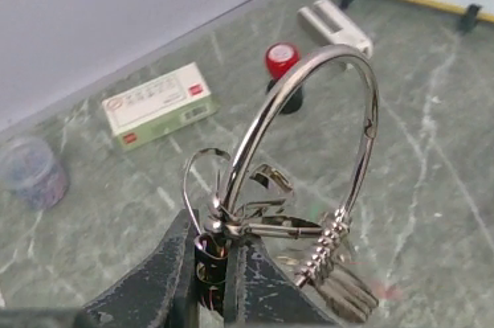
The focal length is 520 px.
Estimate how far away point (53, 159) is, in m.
0.522
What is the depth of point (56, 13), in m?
0.568
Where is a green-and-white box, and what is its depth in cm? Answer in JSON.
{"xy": [154, 109], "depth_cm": 55.0}
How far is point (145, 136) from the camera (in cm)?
56.0
